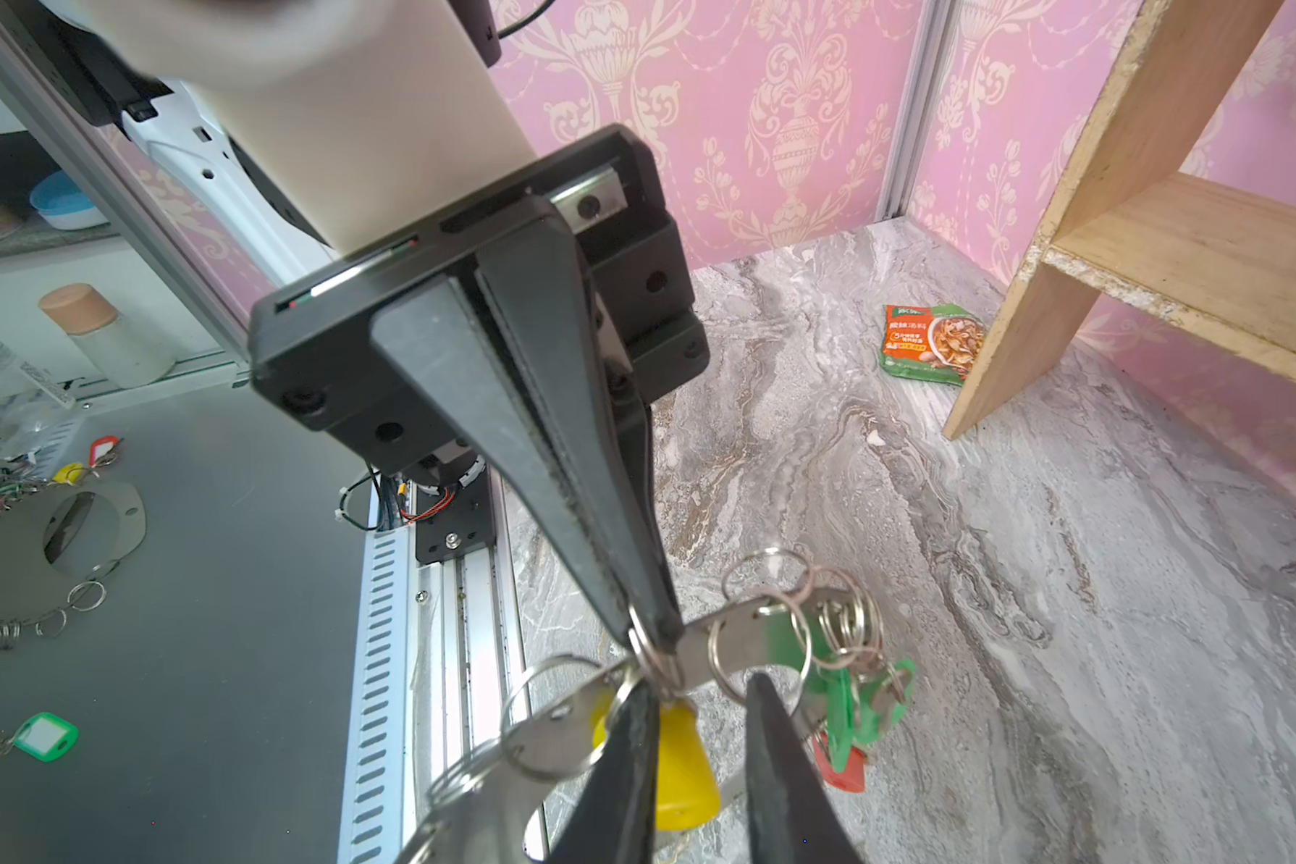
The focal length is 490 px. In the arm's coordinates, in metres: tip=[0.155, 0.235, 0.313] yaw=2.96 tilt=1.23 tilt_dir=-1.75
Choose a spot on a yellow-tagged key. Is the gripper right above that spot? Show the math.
Yellow-tagged key: at (692, 770)
Where the gripper would land: (694, 727)
Gap right in the picture ≈ -0.001 m
Gap up in the picture ≈ -0.006 m
Picture right, in the arm's axes = (cos(yaw), sin(yaw)) = (cos(2.96), sin(2.96)) = (-0.984, 0.181)
Picture up, in the arm's axes = (-sin(yaw), cos(yaw)) = (-0.181, -0.984)
Move = gap right × picture right + gap up × picture up = -0.001 × (-0.984, 0.181) + (-0.006) × (-0.181, -0.984) = (0.002, 0.006) m
Goal = tip + move = (0.155, 0.235) + (0.002, 0.006) = (0.157, 0.241) m
Distance to move = √(0.002² + 0.006²) = 0.006 m
Lined up (within 0.02 m)? 0.006 < 0.02, so yes
